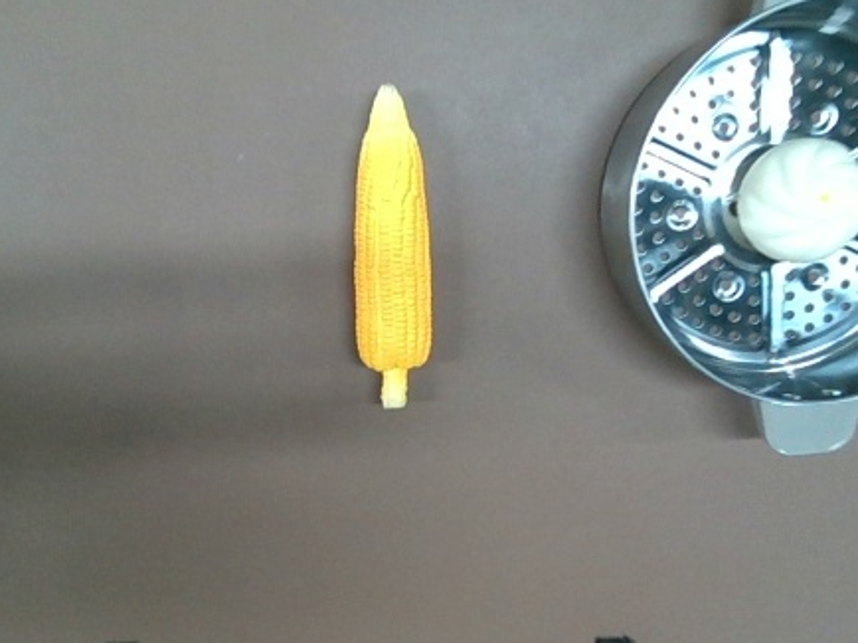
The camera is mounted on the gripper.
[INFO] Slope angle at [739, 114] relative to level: 1 degree
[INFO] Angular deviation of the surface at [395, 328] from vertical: 85 degrees
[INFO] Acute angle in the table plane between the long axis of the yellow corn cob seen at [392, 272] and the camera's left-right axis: 90 degrees
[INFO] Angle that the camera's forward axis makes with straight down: 11 degrees
